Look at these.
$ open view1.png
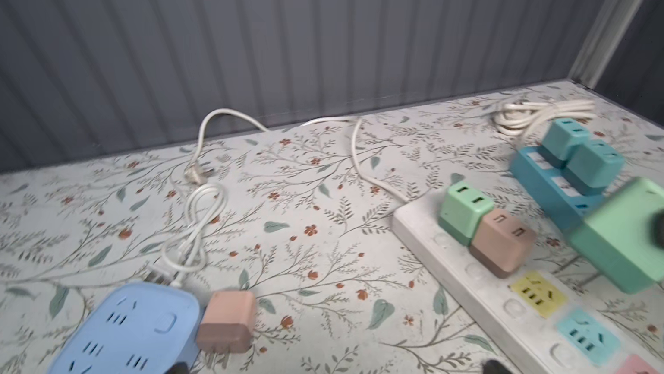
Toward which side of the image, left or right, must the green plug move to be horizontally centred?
left
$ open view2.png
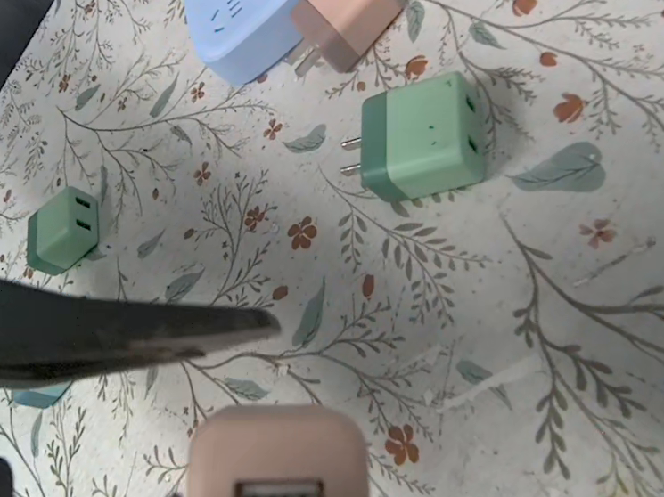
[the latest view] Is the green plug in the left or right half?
left
